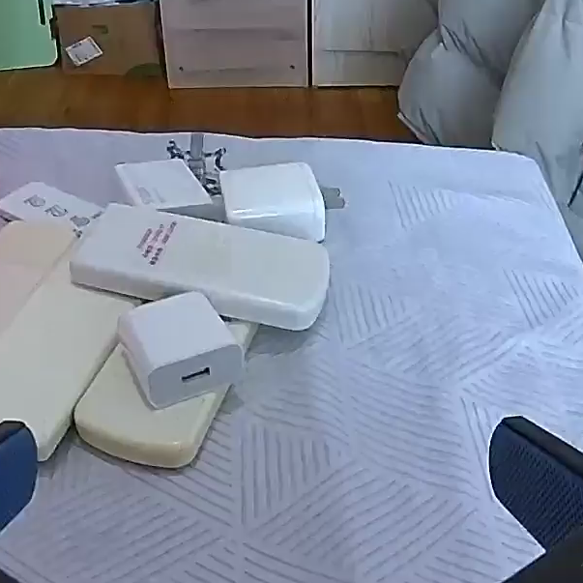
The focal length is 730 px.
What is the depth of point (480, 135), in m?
1.026
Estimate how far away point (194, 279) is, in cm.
33.4
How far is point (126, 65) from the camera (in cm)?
229.3
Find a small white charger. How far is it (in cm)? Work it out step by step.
Pixel: (183, 351)
Edge pixels: (129, 363), (229, 331)
Apparent size = √((229 − 129)² + (363 − 331)²) = 105 px
True size ≈ 4.4 cm
Distance = focal length × true size / apparent size = 730 × 4.4 / 105 = 30.6 cm
